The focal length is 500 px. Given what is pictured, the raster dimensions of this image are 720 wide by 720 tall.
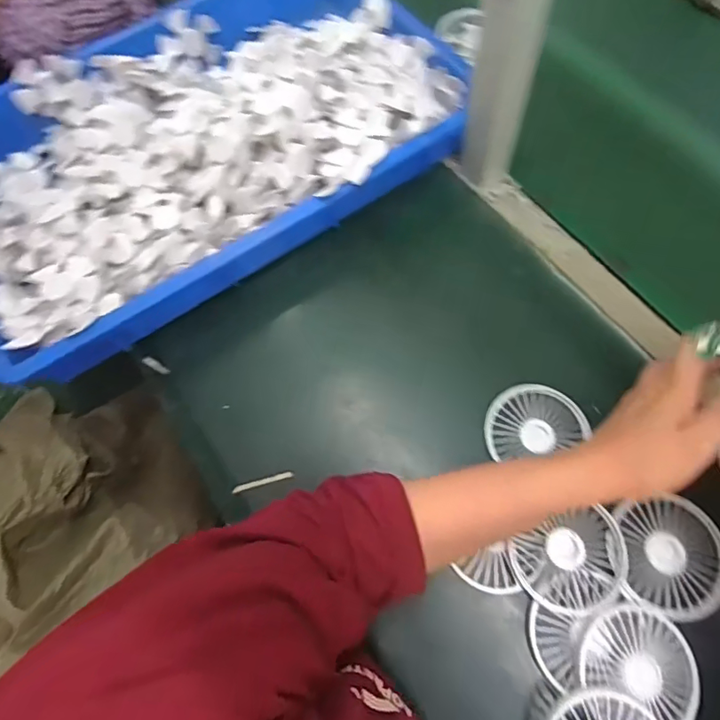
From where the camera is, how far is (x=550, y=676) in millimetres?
402

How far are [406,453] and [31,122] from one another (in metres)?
0.611

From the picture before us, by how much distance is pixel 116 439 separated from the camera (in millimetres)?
1105

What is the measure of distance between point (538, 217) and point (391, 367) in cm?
23.8

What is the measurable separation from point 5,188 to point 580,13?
0.749 meters

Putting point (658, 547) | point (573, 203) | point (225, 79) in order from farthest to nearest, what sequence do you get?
point (573, 203)
point (225, 79)
point (658, 547)

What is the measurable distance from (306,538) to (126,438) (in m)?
0.889

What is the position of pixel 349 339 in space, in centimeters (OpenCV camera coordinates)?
(-1.2, -2.8, 60.0)

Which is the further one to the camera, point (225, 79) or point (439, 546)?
point (225, 79)

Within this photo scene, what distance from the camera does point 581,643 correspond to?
39.4 centimetres

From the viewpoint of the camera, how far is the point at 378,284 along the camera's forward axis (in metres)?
0.584

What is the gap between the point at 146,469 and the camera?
3.669ft

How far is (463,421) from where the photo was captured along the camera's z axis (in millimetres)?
583

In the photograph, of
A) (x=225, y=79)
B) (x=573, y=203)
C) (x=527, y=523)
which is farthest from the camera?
(x=573, y=203)

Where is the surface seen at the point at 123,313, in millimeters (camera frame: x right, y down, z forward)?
(-213, -45, 460)

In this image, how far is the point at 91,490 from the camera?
105.4cm

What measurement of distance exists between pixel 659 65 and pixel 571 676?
27.04 inches

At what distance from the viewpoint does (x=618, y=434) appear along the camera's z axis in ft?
1.139

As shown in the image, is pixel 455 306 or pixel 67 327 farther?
pixel 455 306

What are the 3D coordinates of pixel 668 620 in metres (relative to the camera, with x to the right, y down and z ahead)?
(0.236, 0.195, 0.400)

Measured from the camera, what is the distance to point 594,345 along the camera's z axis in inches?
19.62

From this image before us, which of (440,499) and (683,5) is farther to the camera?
(683,5)

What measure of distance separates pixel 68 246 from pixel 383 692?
0.472 meters
